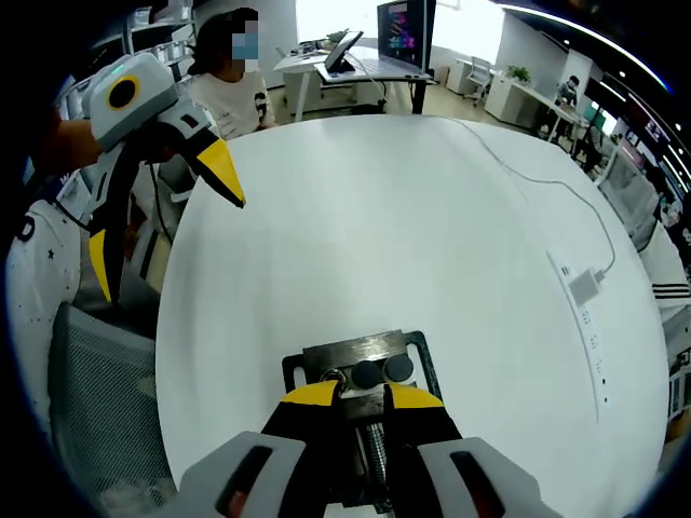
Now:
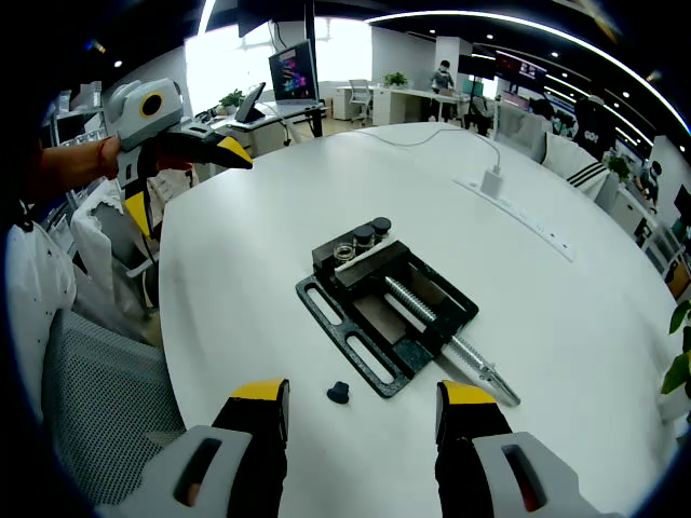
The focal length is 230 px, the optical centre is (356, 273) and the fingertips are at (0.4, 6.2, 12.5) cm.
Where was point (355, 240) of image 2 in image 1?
[351, 378]
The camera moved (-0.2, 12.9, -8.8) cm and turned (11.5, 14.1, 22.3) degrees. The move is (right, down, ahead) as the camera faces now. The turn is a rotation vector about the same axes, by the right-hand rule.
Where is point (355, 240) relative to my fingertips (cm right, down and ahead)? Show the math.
Same point in image 1: (351, 378)
Lens distortion: small
Without the rotation = (351, 378) rotated by (-11.5, -14.1, -22.3) degrees = (347, 446)
Shift in y = 446 - 240 = 206 px
Pixels from centre = 446 - 273 = 173 px
Depth = (focal length * move down - pixels from centre * move ahead) / shift = (230 * 12.9 - 173 * (-8.8)) / 206 = (2967 - (-1522.4)) / 206 = 4489.4 / 206 = 21.8 cm
Right of the camera = (x - centre x) * depth / focal length = (355 - 356) * 21.8 / 230 = -0.1 cm
Down from the camera = (y - centre y) * depth / focal length = (240 - 273) * 21.8 / 230 = -3.1 cm
Offset = (right, down, depth) - fingertips = (-0.1, -3.1, 21.8) - (0.4, 6.2, 12.5) = (-0.5, -9.3, 9.3) cm
Would the fingertips close on that exact spot? no
